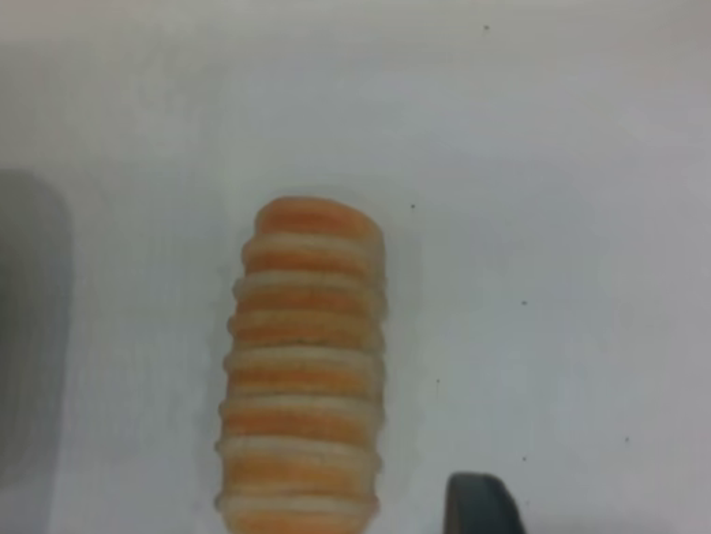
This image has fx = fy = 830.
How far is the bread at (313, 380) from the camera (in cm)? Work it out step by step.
True span: about 6.1 cm
Opposite edges: (227, 375), (384, 385)
Apparent span = sqrt((384 - 227)^2 + (385 - 375)^2) = 157 px
Depth = focal length * true span / apparent span = 830 * 6.1 / 157 = 32.2 cm
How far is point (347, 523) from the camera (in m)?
0.297
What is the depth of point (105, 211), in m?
0.385
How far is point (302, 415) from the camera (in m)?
0.304
